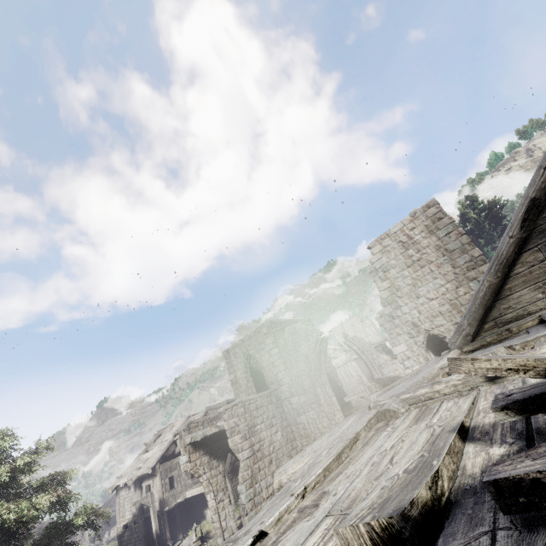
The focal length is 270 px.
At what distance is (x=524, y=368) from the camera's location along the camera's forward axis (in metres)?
1.37

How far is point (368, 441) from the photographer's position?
117 inches

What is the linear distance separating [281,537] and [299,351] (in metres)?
17.4

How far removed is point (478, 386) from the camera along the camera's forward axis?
316 centimetres

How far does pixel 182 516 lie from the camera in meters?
24.2

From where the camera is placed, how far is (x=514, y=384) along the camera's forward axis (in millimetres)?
2674

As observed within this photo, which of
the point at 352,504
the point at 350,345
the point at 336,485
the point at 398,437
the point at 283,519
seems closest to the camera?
the point at 352,504

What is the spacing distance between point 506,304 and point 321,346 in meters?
12.1

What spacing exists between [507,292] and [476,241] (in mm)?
58700

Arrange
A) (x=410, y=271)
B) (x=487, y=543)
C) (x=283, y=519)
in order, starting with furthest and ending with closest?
(x=410, y=271)
(x=283, y=519)
(x=487, y=543)

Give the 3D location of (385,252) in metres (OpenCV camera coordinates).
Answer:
(6.47, -1.20, 15.73)

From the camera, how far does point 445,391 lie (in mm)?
3377

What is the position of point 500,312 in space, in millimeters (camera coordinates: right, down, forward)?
(5550, 968, 6664)

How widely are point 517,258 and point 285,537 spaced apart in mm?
7720

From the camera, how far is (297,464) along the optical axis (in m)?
4.73

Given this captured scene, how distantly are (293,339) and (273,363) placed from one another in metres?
2.30

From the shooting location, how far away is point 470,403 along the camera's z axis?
2.55m

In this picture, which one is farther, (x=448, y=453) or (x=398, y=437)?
(x=398, y=437)

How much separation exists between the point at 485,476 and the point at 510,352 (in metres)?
2.52

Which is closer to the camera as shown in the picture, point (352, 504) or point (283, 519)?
point (352, 504)

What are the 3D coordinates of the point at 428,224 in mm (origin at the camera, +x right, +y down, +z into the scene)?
(8229, -2548, 14430)

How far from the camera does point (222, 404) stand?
86.8 feet

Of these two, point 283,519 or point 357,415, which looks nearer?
point 283,519
